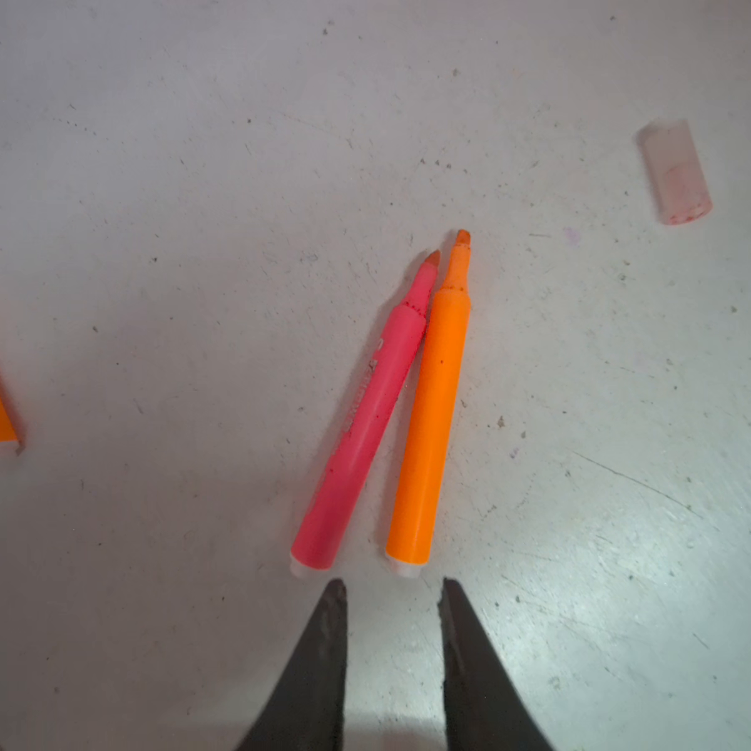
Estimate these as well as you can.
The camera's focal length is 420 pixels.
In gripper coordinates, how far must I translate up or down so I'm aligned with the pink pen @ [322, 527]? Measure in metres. 0.025 metres down
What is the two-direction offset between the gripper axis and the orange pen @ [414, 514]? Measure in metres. 0.009 metres to the right / 0.021 metres down
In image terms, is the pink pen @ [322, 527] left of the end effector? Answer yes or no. yes
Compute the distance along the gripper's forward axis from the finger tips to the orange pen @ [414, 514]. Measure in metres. approx. 0.049 metres
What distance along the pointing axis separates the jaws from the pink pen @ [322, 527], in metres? approx. 0.047 metres
